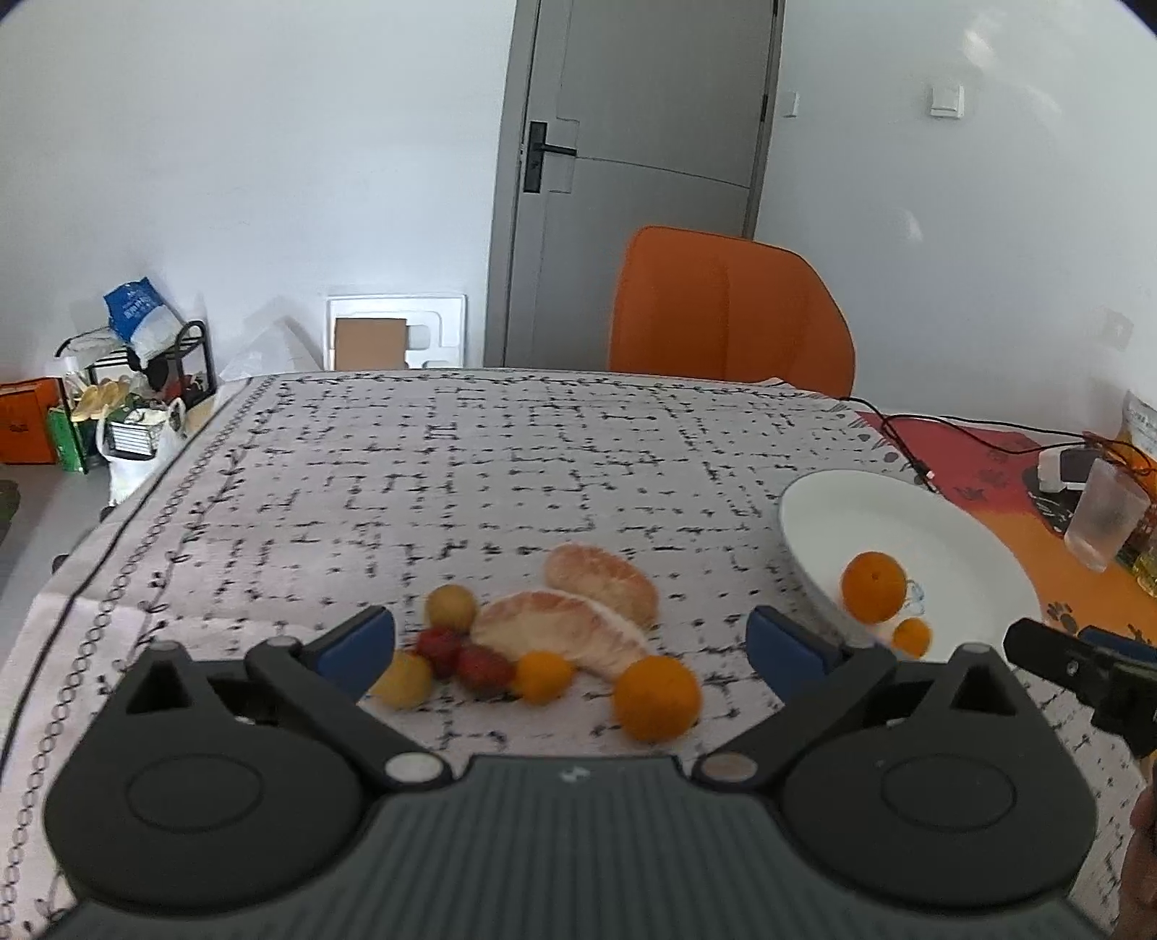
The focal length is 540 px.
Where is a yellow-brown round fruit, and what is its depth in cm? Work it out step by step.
Pixel: (452, 605)
Edge pixels: (425, 601), (476, 612)
Size in the image = √((476 - 425)² + (612 - 601)²) = 52 px
Physical size ≈ 2.6 cm
Distance = focal length · physical size / size in the image = 540 · 2.6 / 52 = 27.0 cm
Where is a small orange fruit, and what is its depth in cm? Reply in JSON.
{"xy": [873, 582], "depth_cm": 27.2}
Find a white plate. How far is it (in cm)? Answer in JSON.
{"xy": [970, 586], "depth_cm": 30.8}
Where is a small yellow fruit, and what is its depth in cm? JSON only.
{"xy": [403, 687], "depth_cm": 21.0}
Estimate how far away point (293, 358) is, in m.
1.451
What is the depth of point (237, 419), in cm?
41.9
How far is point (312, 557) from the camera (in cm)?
28.4
